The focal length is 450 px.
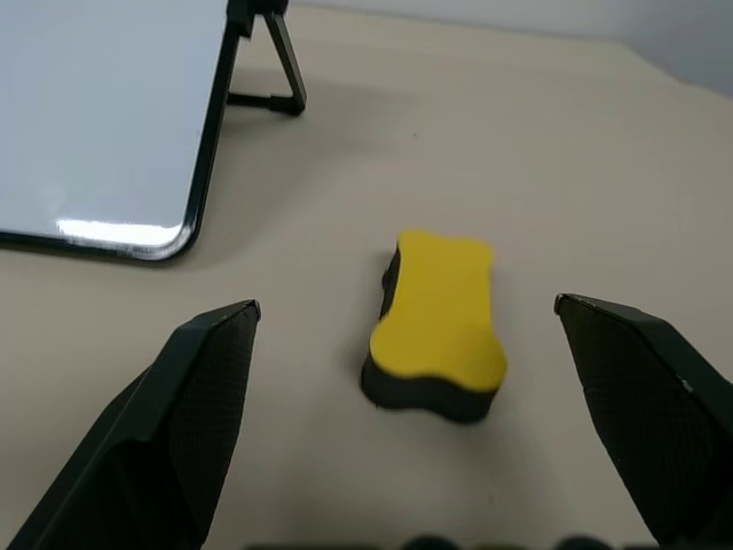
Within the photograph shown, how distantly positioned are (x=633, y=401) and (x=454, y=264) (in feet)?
0.29

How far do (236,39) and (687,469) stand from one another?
0.20m

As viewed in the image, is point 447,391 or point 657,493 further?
point 447,391

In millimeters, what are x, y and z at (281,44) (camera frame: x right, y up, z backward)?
(-38, 109, -213)

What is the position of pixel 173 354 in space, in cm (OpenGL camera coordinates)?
(-3.0, -1.3, -7.1)

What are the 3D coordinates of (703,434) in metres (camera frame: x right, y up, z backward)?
(0.047, -0.022, -0.061)

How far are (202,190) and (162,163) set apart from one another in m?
0.02

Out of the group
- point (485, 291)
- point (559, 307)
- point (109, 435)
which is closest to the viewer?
point (109, 435)

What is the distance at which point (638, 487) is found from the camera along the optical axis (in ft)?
0.24

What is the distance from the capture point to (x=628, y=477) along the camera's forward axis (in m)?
0.08

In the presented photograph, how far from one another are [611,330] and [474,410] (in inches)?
2.22

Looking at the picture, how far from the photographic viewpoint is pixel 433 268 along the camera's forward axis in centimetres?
15.7

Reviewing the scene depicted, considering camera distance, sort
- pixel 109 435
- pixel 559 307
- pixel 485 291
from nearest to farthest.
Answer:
pixel 109 435 < pixel 559 307 < pixel 485 291

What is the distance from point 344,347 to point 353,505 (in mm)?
52

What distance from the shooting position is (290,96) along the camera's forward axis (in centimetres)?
25.6

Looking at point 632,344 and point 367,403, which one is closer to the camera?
point 632,344

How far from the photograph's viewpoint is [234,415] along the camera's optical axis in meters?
0.09

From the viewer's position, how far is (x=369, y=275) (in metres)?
0.18

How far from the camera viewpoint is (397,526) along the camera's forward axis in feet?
0.36

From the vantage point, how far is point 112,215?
16.6 cm

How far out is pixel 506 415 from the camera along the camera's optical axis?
0.14m

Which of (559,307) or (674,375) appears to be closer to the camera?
(674,375)

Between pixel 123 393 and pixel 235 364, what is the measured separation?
2.3 cm
